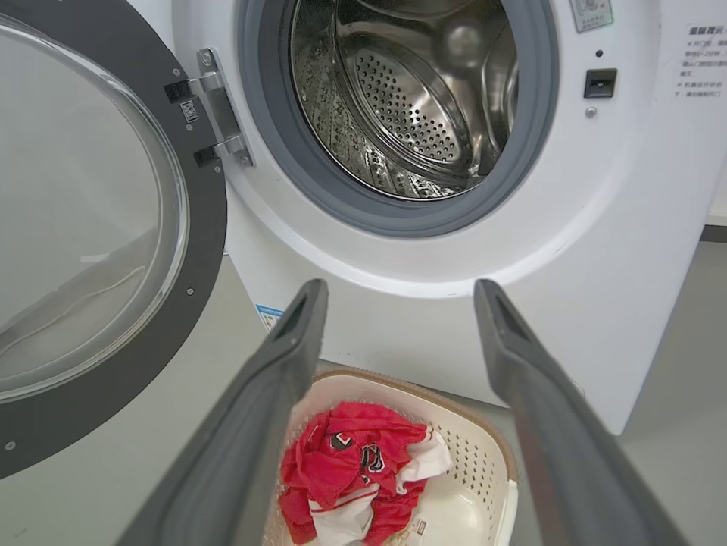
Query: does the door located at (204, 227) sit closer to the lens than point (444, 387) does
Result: Yes.
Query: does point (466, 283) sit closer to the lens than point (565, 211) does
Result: No.
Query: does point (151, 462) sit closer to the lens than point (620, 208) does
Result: No.
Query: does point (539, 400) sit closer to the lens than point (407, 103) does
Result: Yes.
